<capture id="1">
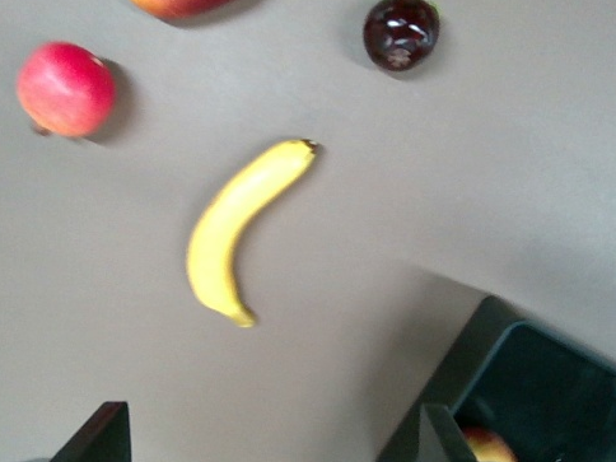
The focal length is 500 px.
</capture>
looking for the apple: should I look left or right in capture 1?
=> left
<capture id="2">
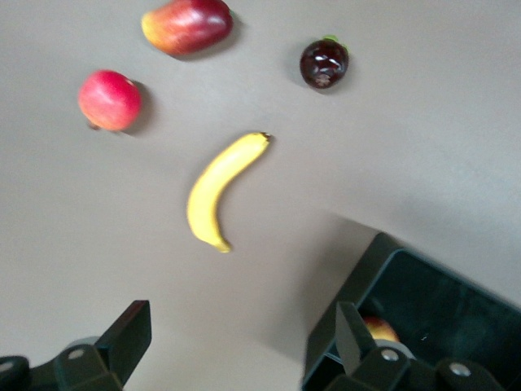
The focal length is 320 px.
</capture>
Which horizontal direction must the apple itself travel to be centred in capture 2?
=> right
